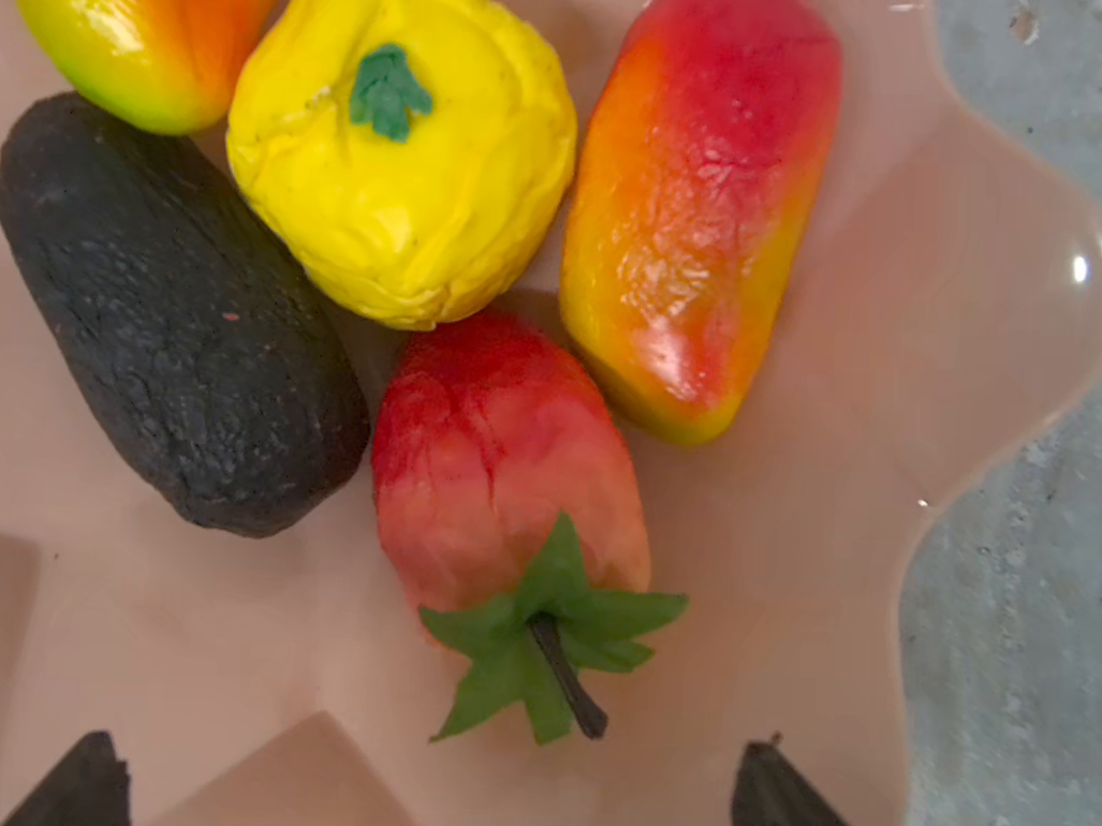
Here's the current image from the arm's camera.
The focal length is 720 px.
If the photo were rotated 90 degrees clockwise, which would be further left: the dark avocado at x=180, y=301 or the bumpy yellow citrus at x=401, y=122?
the dark avocado
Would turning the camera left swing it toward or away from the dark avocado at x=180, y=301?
toward
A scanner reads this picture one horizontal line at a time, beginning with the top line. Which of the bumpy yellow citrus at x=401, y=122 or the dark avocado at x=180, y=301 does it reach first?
the bumpy yellow citrus
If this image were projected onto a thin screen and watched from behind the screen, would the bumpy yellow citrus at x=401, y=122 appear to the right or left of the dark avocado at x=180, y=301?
left
